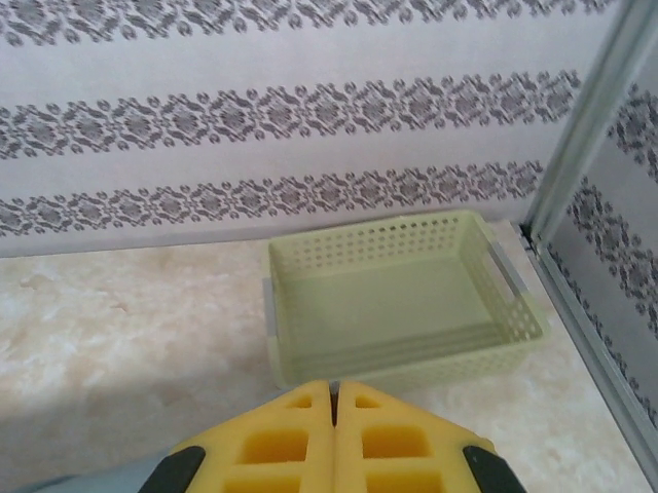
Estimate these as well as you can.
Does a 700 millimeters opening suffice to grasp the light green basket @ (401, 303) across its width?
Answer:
Yes
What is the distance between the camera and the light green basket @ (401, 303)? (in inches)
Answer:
21.5
